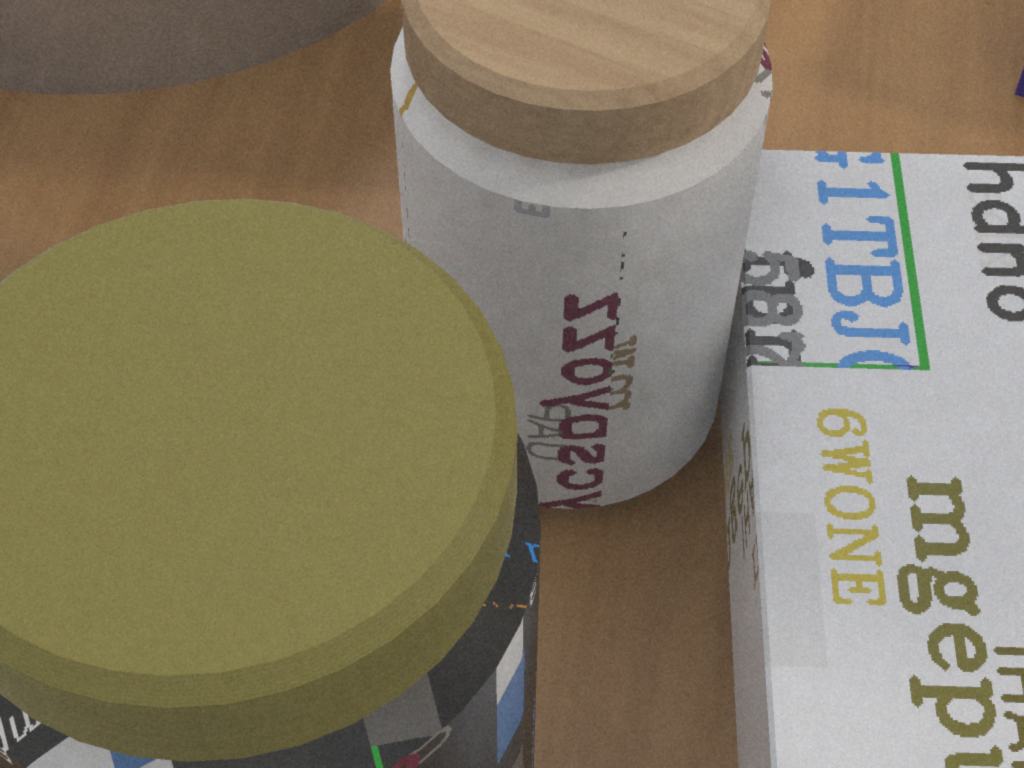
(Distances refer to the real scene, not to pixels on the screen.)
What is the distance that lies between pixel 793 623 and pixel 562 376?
5.7 cm

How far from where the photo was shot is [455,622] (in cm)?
15.3

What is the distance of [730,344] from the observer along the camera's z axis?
0.33 m

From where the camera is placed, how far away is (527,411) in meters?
0.30

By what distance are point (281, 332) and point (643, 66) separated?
9.9cm

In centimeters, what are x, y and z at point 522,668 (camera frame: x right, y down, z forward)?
(0.1, 3.0, 17.5)

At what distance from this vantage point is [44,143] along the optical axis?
1.267 ft

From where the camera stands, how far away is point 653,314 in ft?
0.91

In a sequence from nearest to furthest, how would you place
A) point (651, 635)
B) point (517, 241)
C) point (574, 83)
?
point (574, 83), point (517, 241), point (651, 635)

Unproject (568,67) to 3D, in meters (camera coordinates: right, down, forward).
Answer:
(0.008, -0.046, 0.241)

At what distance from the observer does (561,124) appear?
0.24m

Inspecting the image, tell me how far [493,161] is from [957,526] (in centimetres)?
10.0

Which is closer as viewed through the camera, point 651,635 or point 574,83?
point 574,83

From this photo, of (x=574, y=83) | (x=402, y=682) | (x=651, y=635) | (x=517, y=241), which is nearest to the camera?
(x=402, y=682)

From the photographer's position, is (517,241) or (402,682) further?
(517,241)

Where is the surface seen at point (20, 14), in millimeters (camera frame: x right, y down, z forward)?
(-111, -83, 375)

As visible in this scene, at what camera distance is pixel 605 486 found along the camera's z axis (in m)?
0.32

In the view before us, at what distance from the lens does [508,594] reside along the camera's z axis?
0.17 metres

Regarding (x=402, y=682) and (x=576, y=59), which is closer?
(x=402, y=682)

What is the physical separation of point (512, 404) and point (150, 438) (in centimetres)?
3.4

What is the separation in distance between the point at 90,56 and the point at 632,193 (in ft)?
0.60

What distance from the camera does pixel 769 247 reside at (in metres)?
0.32
